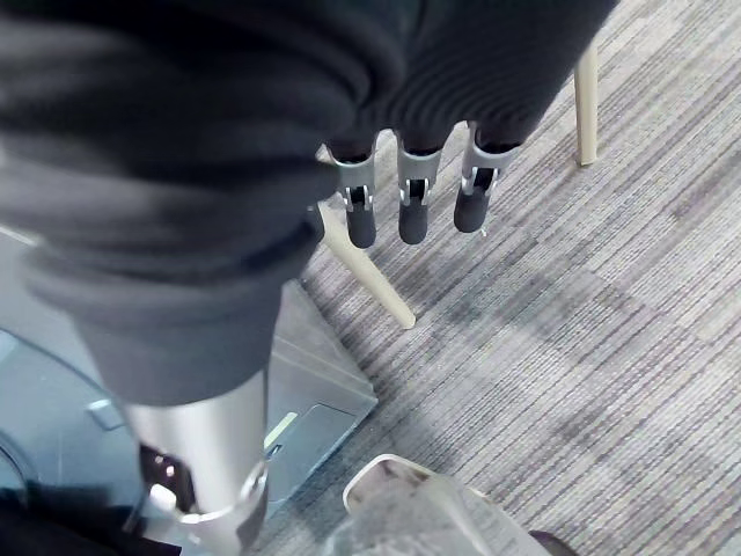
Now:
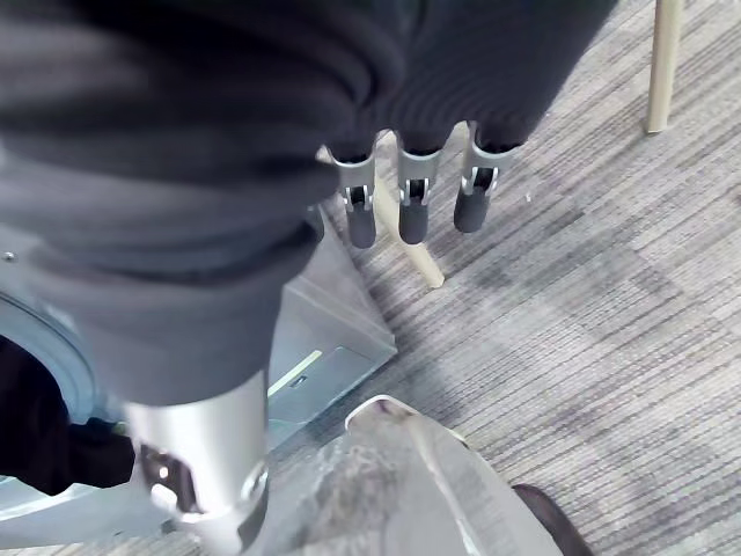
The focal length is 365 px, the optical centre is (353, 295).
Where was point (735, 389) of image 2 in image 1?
[717, 394]
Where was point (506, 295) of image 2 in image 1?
[479, 328]
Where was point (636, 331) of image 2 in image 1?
[610, 349]
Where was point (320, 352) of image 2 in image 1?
[294, 414]
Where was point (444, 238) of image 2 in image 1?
[409, 278]
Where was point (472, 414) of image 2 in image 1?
[466, 459]
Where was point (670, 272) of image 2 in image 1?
[629, 288]
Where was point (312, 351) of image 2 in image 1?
[285, 414]
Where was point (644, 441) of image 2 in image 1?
[643, 462]
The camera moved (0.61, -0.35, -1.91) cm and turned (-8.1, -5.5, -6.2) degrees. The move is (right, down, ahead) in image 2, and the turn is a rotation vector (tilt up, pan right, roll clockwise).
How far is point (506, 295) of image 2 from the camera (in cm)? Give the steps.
Same point in image 1: (479, 328)
Lens distortion: small
With the camera's turn undone = (479, 328) rotated by (8.1, 5.5, 6.2) degrees = (517, 292)
Shift in x = 517 - 506 = 11 px
Pixels from centre = 517 - 353 = 164 px
Depth = (focal length * move right - pixels from centre * move ahead) / shift = (365 * 0.61 - 164 * (-1.91)) / 11 = (222.65 - (-313.24)) / 11 = 535.89 / 11 = 48.7 cm
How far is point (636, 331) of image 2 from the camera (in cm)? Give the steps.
Same point in image 1: (610, 349)
Lens distortion: small
With the camera's turn undone = (610, 349) rotated by (8.1, 5.5, 6.2) degrees = (656, 330)
Shift in x = 656 - 636 = 20 px
Pixels from centre = 656 - 353 = 303 px
Depth = (focal length * move right - pixels from centre * move ahead) / shift = (365 * 0.61 - 303 * (-1.91)) / 20 = (222.65 - (-578.73)) / 20 = 801.38 / 20 = 40.1 cm
